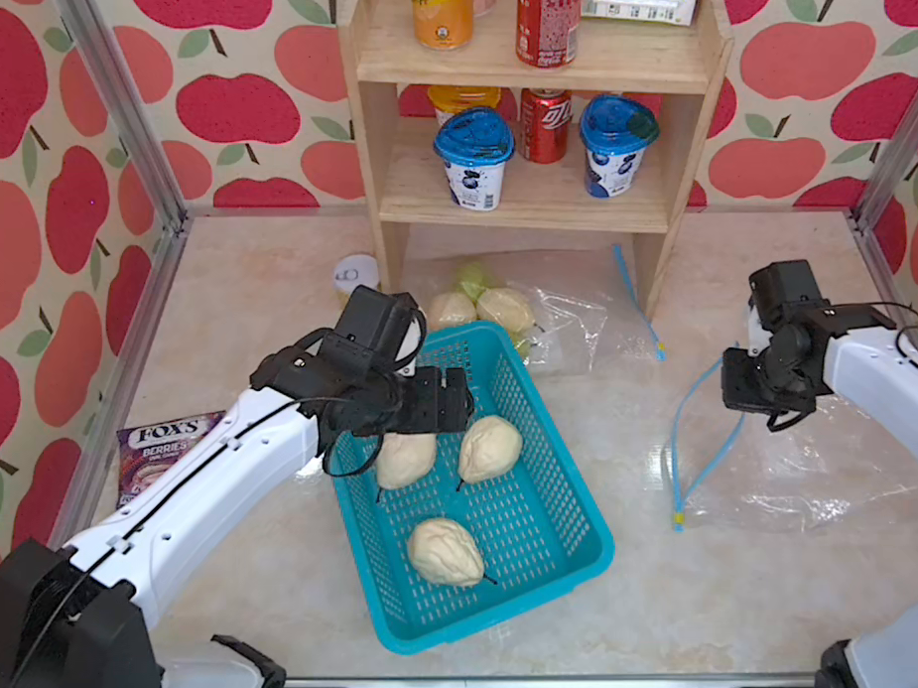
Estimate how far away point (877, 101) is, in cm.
109.9
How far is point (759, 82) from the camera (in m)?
1.093
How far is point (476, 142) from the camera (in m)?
0.888
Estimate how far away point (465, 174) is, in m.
0.884
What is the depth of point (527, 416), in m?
0.902
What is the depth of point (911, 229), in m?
1.158
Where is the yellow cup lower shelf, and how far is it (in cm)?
(446, 101), 93.2 cm
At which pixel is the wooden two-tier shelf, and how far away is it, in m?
(548, 200), 0.955 m
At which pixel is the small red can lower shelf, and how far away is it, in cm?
(543, 116), 92.1 cm
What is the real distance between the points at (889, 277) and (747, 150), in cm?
32.3
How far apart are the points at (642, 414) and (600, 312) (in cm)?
15.1
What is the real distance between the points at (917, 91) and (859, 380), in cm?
68.2
